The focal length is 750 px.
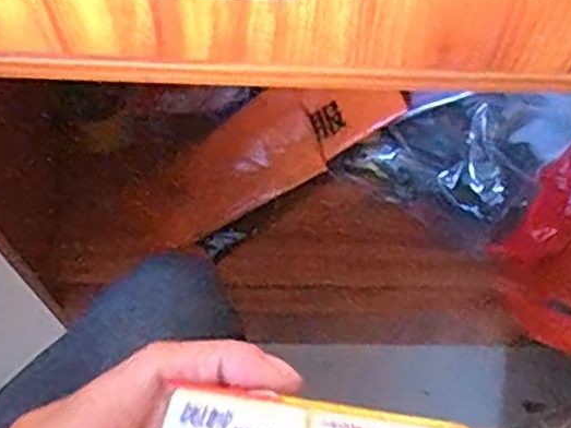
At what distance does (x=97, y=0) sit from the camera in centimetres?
39.1

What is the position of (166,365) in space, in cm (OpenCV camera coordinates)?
(-3.8, 4.9, 24.0)

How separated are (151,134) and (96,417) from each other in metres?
0.720

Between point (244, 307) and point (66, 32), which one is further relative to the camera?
point (244, 307)

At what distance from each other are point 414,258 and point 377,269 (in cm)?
4.7

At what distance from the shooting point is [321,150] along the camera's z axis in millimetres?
865

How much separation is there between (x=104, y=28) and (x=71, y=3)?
0.022 m

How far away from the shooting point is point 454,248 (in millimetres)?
904

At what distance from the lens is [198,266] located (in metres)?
0.892

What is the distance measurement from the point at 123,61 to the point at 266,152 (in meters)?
0.447

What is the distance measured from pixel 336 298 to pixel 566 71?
525 millimetres

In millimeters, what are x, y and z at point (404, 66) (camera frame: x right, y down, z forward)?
(69, -86, 437)

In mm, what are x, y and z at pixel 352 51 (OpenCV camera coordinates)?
(38, -93, 430)

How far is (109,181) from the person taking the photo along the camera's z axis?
0.939 meters

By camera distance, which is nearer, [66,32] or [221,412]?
[221,412]

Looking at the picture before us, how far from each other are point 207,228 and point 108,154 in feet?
0.536

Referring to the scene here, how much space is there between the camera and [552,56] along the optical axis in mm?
441

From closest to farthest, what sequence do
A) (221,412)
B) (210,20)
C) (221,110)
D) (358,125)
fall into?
(221,412)
(210,20)
(358,125)
(221,110)

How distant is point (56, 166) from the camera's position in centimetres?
88.8

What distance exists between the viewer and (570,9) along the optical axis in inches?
15.81

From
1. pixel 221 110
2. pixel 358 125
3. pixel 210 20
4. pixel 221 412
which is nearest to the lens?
pixel 221 412

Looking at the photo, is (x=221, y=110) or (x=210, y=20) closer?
(x=210, y=20)

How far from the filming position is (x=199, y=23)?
0.408 meters
